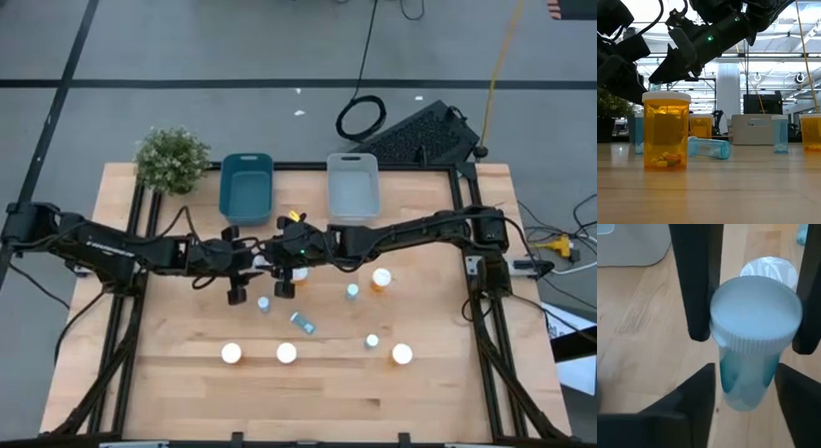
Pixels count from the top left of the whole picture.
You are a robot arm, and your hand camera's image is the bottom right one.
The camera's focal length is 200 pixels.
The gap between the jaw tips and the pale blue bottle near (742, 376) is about 37 millimetres.
